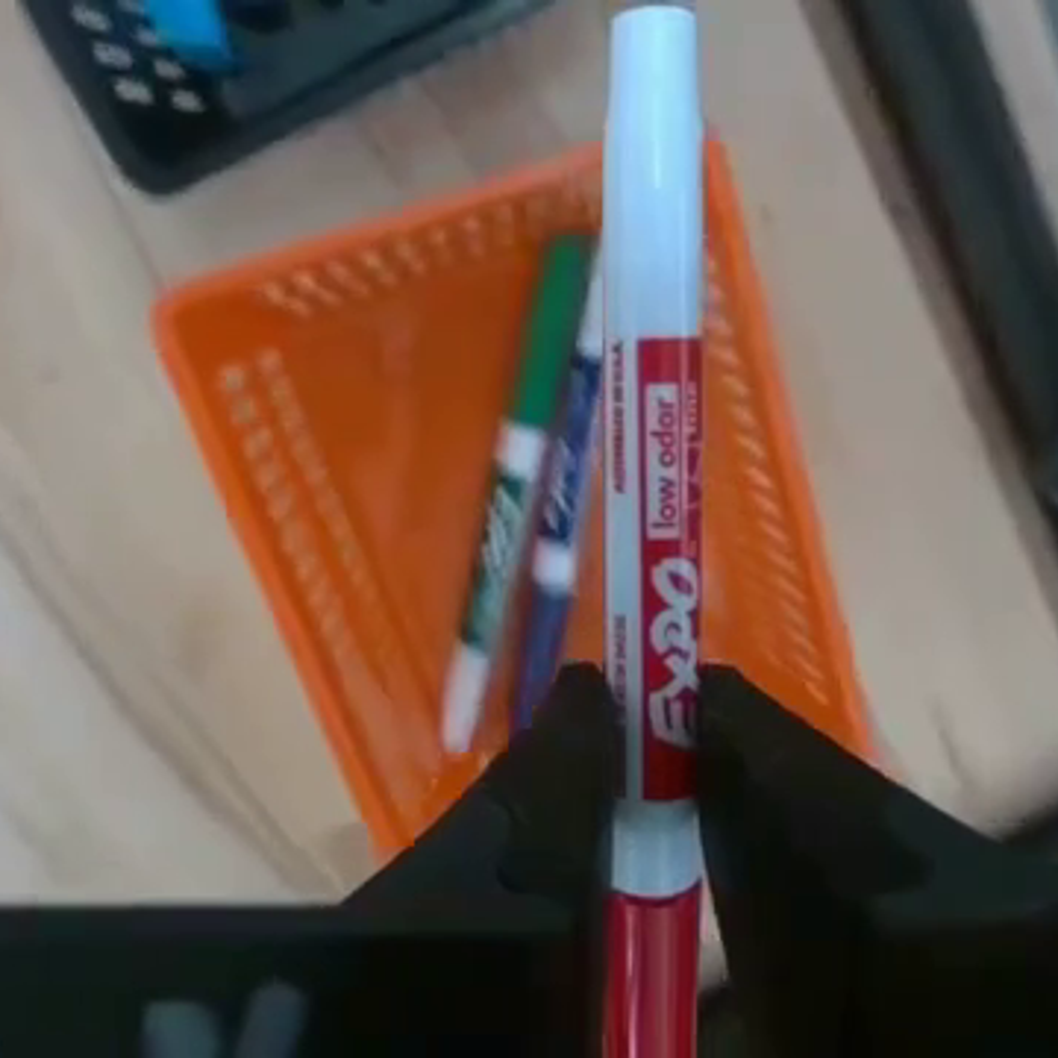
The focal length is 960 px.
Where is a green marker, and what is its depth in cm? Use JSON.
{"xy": [565, 260], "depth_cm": 23.4}
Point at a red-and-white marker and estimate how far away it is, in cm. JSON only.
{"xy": [656, 133], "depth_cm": 9.2}
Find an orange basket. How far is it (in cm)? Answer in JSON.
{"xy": [342, 342], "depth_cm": 23.8}
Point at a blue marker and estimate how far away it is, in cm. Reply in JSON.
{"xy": [565, 495], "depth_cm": 24.5}
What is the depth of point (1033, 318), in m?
0.24
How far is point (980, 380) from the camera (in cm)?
25.5
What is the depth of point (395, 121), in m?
0.23
